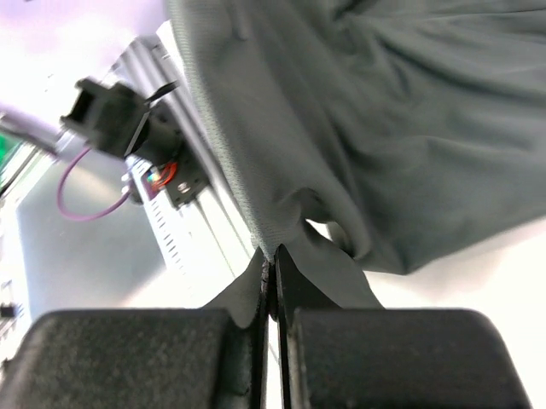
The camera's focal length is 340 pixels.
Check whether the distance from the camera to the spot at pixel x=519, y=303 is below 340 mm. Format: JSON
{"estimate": true}
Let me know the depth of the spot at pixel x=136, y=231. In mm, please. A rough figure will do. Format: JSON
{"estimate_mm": 509}
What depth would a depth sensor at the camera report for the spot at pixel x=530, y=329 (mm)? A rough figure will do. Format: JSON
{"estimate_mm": 251}
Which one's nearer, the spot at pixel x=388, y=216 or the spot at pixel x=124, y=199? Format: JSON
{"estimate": "spot at pixel x=388, y=216"}
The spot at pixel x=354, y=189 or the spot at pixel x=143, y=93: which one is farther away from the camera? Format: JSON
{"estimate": "spot at pixel x=143, y=93"}
